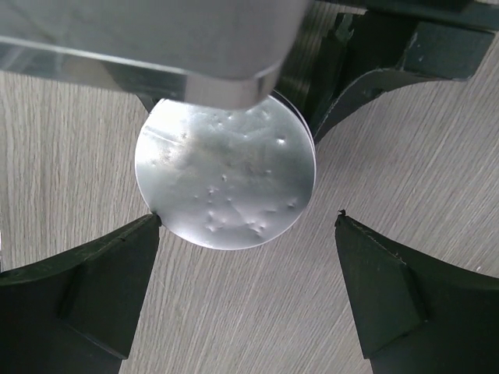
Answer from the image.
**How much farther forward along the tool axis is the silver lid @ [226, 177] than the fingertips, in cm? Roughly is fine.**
Approx. 1 centimetre

